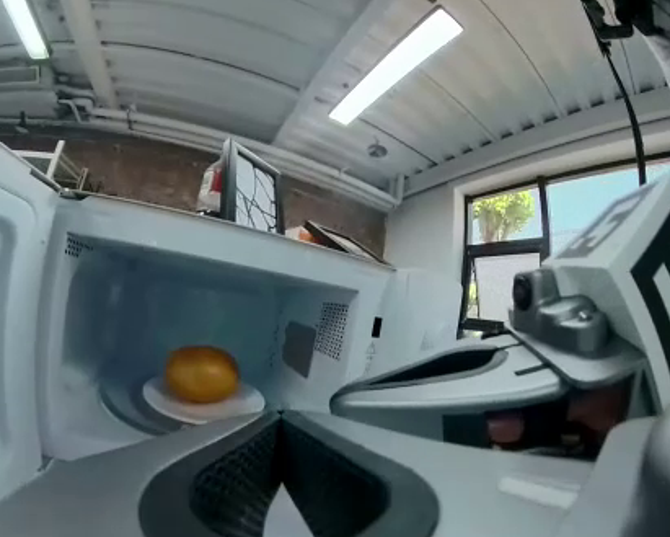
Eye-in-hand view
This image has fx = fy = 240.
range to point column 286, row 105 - 2.23 m
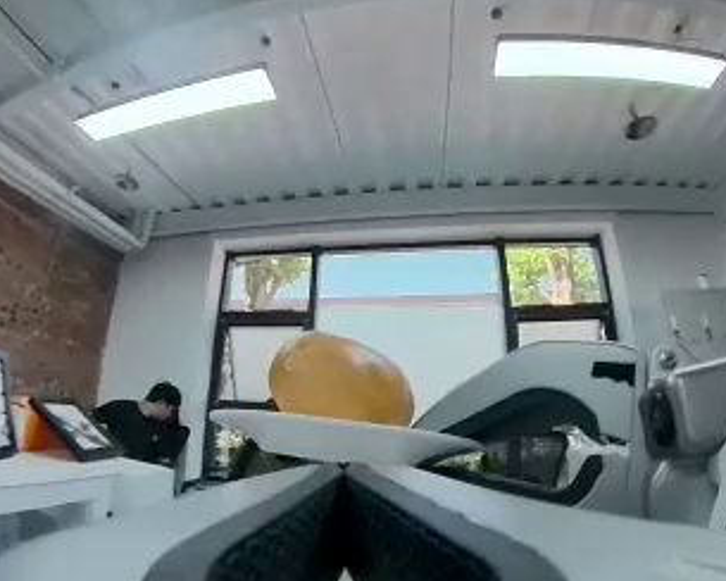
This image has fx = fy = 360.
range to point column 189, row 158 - 2.50 m
